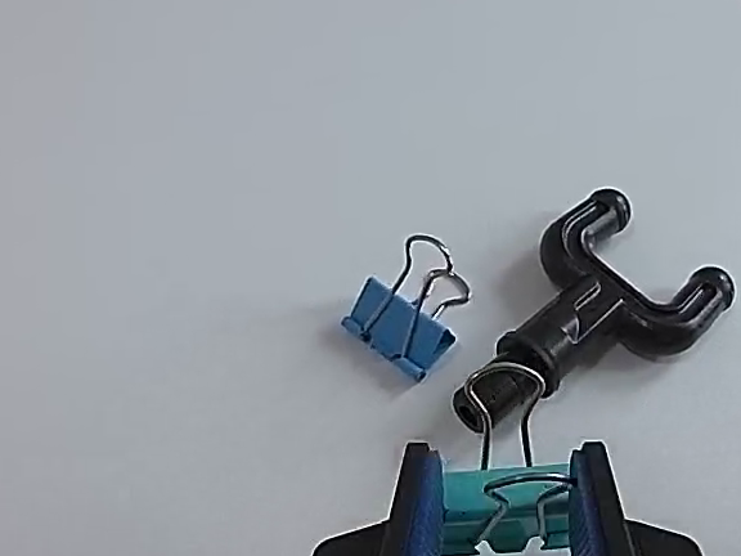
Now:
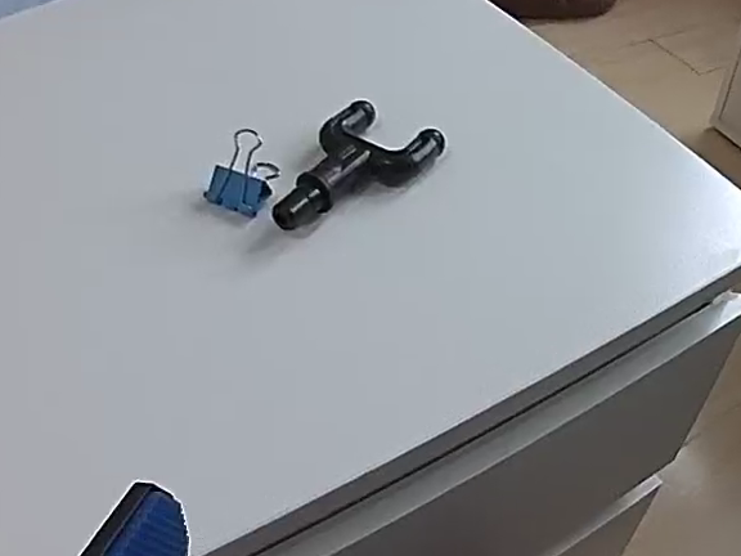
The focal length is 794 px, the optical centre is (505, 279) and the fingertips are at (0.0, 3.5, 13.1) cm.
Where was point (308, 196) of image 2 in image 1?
[518, 379]
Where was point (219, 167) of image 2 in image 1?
[374, 285]
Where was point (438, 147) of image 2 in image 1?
[723, 303]
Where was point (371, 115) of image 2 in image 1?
[623, 217]
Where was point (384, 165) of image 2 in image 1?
[638, 326]
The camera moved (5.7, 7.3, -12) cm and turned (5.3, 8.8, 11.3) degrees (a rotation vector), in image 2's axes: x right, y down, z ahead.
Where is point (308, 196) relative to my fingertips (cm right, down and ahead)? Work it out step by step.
Same point in image 1: (518, 379)
Lens distortion: small
With the camera's turn undone = (518, 379) rotated by (-5.3, -8.8, -11.3) degrees = (423, 463)
Parallax in y = 463 - 196 = 267 px
Pixels from centre = 463 - 279 = 184 px
Depth = (focal length · move down - pixels from centre · move ahead) / parallax = (794 · 7.3 - 184 · (-12)) / 267 = (5796.2 - (-2208)) / 267 = 8004.2 / 267 = 30.0 cm
Right of the camera ≈ -7.6 cm
Down from the camera ≈ -3.2 cm
Offset = (right, down, depth) - fingertips = (-7.6, -3.2, 30.0) - (0.0, 3.5, 13.1) = (-7.6, -6.7, 16.9) cm
Between the fingers? no
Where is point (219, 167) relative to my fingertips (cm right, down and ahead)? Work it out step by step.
Same point in image 1: (374, 285)
Lens distortion: large, but it has little effect on this depth
With the camera's turn undone = (374, 285) rotated by (-5.3, -8.8, -11.3) degrees = (255, 399)
Parallax in y = 399 - 167 = 232 px
Pixels from centre = 399 - 279 = 120 px
Depth = (focal length · move down - pixels from centre · move ahead) / parallax = (794 · 7.3 - 120 · (-12)) / 232 = (5796.2 - (-1440)) / 232 = 7236.2 / 232 = 31.2 cm
Right of the camera ≈ -11.9 cm
Down from the camera ≈ -4.6 cm
Offset = (right, down, depth) - fingertips = (-11.9, -4.6, 31.2) - (0.0, 3.5, 13.1) = (-11.9, -8.1, 18.1) cm
Between the fingers? no
